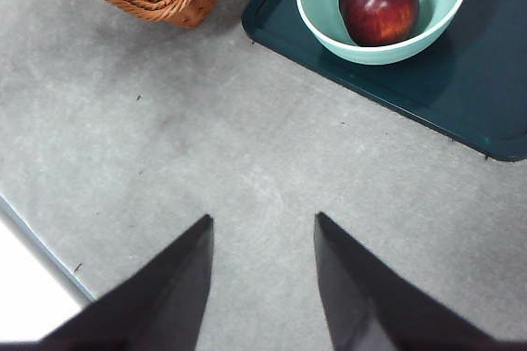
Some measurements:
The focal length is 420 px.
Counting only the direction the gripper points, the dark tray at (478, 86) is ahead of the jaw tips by 7.7 inches.
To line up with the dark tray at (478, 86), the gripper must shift right.
